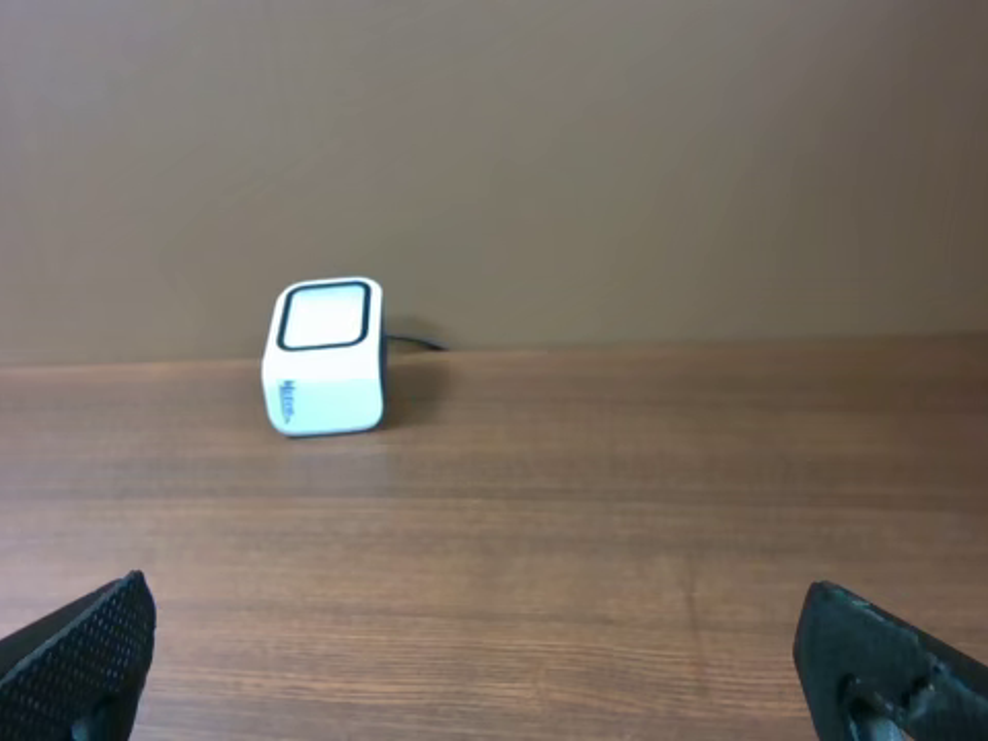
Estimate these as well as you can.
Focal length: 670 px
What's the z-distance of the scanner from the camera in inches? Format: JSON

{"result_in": 19.9}

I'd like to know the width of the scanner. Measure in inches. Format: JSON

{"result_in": 3.8}

